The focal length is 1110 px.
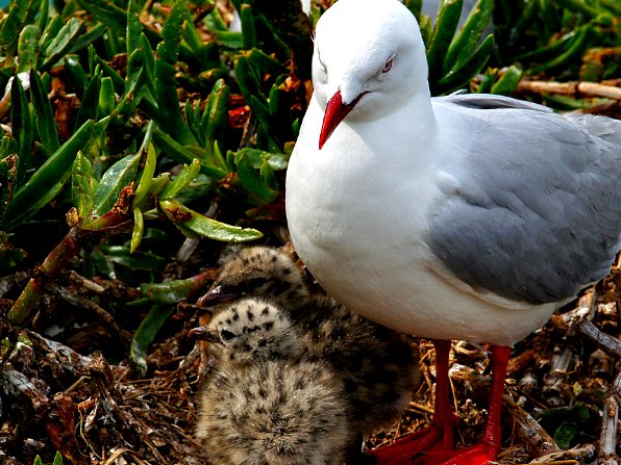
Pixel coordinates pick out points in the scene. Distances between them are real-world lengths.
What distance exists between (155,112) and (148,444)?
4.15 ft

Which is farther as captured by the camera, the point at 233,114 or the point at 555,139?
the point at 233,114

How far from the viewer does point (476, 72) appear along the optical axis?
4.36m

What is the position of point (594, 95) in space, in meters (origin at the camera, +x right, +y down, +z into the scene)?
(1.28, -0.62, 4.97)

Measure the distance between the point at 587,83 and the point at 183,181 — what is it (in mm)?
2259

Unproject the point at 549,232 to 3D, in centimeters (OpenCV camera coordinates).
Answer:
(76, 0, 351)

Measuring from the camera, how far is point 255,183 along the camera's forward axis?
13.4 feet

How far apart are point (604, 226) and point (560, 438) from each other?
2.55 ft

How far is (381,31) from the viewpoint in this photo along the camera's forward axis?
3034 millimetres

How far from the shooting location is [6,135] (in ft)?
11.6

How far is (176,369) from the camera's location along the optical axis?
4.12m

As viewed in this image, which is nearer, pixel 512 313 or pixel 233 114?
pixel 512 313

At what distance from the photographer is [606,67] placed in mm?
5301

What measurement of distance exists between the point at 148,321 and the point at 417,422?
1.08 meters

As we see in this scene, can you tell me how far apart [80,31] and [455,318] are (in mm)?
2075

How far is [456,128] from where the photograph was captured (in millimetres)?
3463

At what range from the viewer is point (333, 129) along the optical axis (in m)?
3.04

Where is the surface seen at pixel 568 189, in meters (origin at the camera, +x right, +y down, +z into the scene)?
(0.84, -0.14, 3.59)

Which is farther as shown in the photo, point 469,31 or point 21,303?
point 469,31

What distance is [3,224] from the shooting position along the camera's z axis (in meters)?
3.55

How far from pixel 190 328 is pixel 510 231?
1378 millimetres
